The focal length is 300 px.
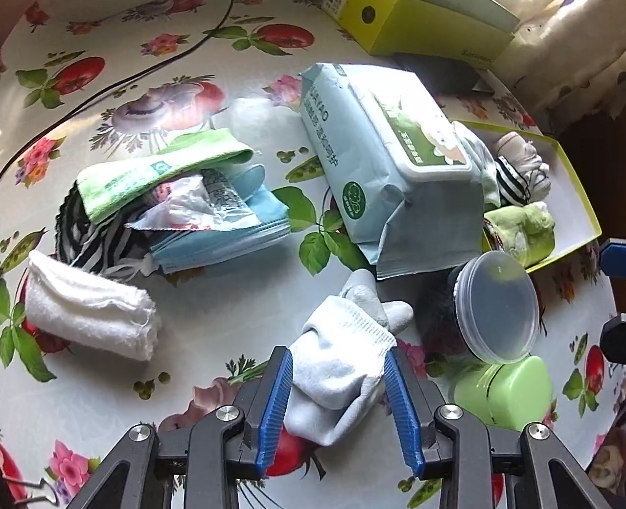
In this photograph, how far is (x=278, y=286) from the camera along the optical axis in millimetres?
186

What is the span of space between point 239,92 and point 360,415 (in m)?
0.263

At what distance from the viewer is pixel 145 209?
0.138m

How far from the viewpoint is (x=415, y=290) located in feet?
0.673

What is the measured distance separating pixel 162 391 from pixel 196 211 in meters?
0.105

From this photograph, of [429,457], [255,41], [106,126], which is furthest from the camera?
[255,41]

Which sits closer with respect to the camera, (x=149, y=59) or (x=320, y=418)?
(x=320, y=418)

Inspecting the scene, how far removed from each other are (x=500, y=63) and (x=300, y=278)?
21.68 inches

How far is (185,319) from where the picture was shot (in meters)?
0.166

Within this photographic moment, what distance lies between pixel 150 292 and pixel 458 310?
182mm

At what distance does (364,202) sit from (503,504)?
288 millimetres

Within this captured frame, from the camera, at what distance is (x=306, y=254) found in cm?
19.7

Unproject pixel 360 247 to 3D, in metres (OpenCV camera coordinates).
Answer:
(0.031, -0.005, 0.196)

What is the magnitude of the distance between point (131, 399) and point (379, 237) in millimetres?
184

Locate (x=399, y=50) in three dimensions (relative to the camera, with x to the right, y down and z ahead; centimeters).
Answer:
(10.5, -26.8, 31.5)

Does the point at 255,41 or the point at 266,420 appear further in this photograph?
the point at 255,41

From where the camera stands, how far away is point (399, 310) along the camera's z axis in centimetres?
16.4

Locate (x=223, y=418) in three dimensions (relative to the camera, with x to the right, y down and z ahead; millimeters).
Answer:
(-26, 46, 74)

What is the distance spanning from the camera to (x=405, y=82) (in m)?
0.196

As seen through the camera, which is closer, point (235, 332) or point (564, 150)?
point (235, 332)

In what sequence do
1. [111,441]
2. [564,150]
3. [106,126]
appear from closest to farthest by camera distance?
[111,441] < [106,126] < [564,150]

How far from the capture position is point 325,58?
0.934 feet

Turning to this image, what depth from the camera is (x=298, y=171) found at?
21.9 cm
